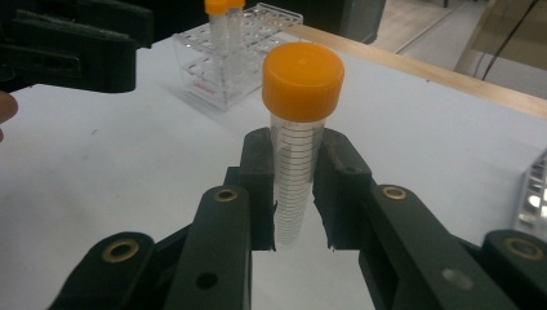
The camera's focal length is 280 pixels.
Which is closer to the camera if you compare the surface at 221,146 and the orange-capped tube at 297,138? Answer in JSON. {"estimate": "orange-capped tube at 297,138"}
Which is closer to the camera if you compare the surface at 69,242 and the surface at 403,206? Answer in JSON. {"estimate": "surface at 403,206"}
Which is closer to the camera if you compare the surface at 223,39 and the surface at 346,264? Answer in JSON. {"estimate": "surface at 346,264"}
